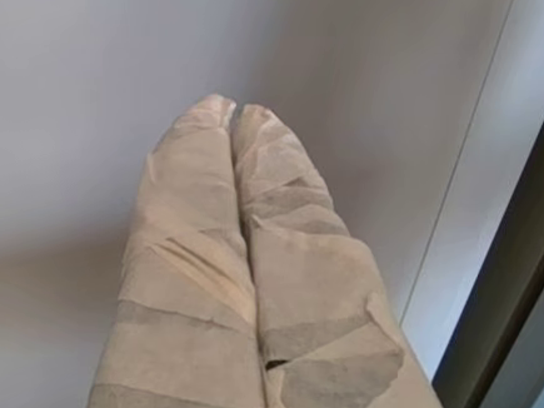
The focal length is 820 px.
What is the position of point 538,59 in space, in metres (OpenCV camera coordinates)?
(0.177, -0.099, 0.581)

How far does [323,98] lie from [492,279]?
0.357m

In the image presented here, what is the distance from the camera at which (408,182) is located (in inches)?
24.44

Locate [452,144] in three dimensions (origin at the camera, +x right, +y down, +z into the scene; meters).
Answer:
(0.125, -0.044, 0.609)

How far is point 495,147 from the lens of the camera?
633 mm

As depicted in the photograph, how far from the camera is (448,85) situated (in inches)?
22.14

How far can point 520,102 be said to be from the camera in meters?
0.608

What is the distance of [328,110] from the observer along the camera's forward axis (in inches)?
20.98

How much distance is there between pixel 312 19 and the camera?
473 mm

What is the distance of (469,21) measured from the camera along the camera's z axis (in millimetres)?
527

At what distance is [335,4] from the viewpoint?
473mm

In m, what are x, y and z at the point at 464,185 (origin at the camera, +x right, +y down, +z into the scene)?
(0.144, -0.015, 0.656)

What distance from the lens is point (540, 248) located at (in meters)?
0.734

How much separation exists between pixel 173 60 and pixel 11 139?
0.101 m

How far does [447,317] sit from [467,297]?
0.054 meters
